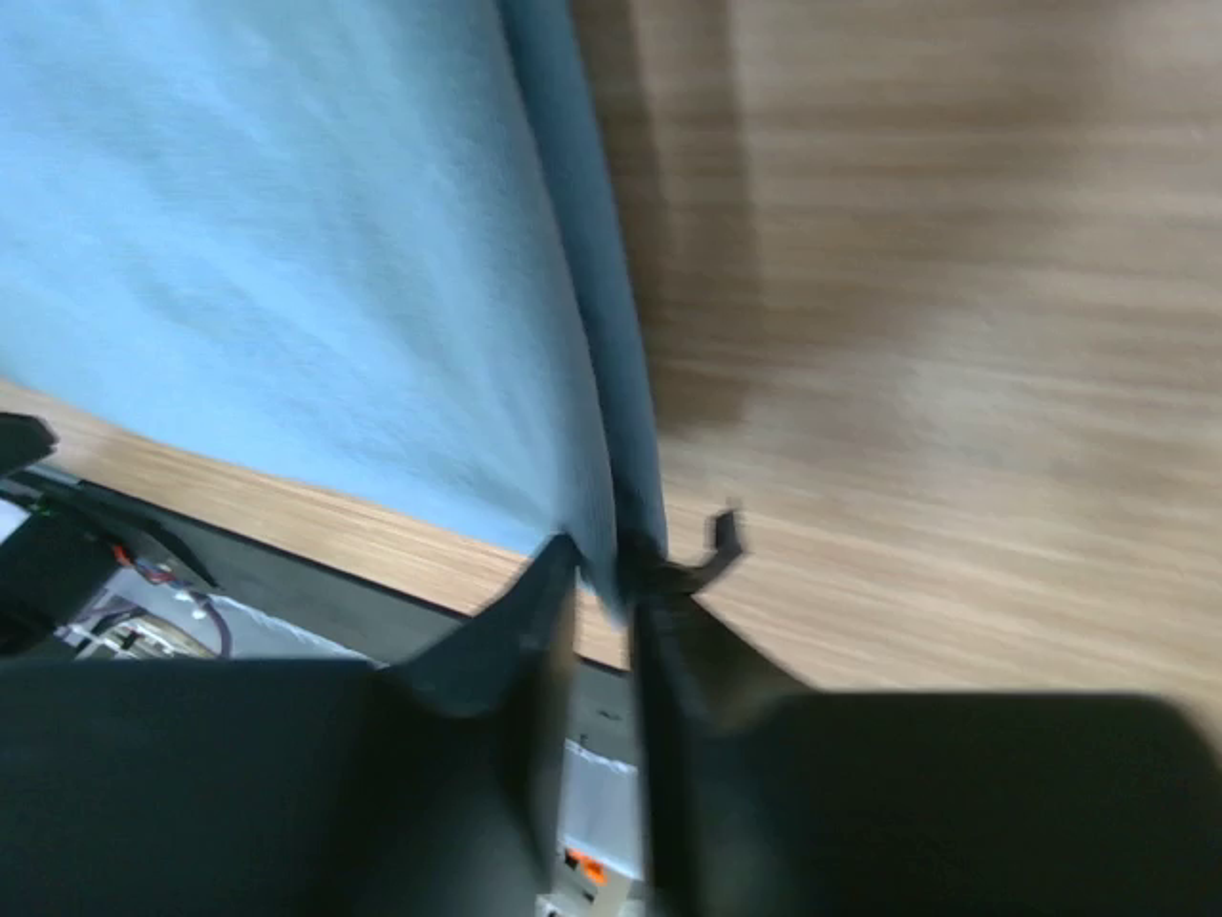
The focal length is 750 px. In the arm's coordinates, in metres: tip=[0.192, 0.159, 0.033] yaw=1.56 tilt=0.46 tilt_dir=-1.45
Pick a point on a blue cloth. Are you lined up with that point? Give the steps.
Blue cloth: pixel (312, 247)
Going straight down, the gripper lands at: (650, 461)
Gap right in the picture ~ -0.056 m
Gap up in the picture ~ 0.051 m
Picture right, in the arm's axes = (cos(yaw), sin(yaw)) = (cos(1.56), sin(1.56)) = (0.011, 1.000)
Picture up, in the arm's axes = (-sin(yaw), cos(yaw)) = (-1.000, 0.011)
Move = gap right * picture right + gap up * picture up = -0.056 * (0.011, 1.000) + 0.051 * (-1.000, 0.011) = (-0.052, -0.055) m
Target = tip + move = (0.192, 0.159) + (-0.052, -0.055) = (0.140, 0.104) m
Distance to move = sqrt((-0.052)**2 + (-0.055)**2) = 0.076 m
Lined up (within 0.02 m)? 0.076 >= 0.02, so no
